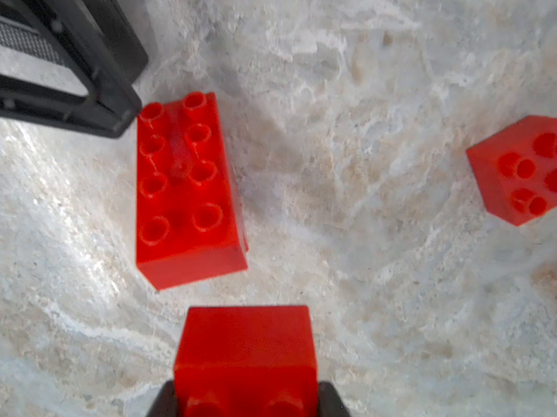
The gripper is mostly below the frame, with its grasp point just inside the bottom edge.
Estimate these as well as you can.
Prompt: Vertical misalignment, gripper frame, to the small red lego brick at (526, 166): how much and which way?
Response: Up 28 mm

Prompt: I need to center on the small red lego brick at (526, 166). Shift left or right?
Response: Right

Prompt: if the hand moves 100 mm straight ahead, does it still fall short of the small red lego brick at (526, 166)
(Y/N)
Response: N

